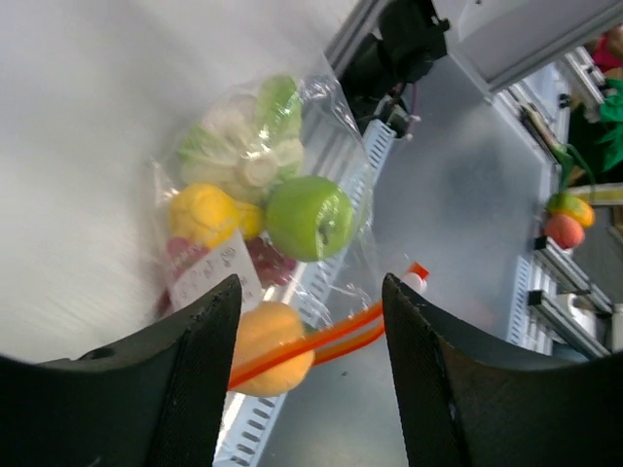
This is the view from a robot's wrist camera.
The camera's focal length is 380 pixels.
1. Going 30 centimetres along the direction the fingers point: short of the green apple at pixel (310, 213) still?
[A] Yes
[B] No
[B] No
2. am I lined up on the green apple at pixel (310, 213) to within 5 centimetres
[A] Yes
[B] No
[B] No
